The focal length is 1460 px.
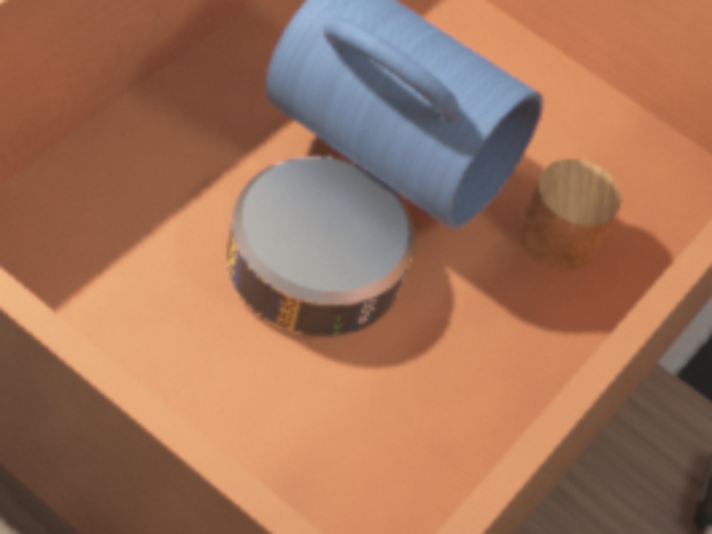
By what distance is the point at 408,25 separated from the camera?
2.204 ft

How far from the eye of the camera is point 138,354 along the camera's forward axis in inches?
25.68

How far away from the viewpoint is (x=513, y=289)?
71.2 centimetres

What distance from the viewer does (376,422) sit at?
65.4 centimetres

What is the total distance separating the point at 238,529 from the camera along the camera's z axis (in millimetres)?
500

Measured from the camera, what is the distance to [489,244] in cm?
72.6
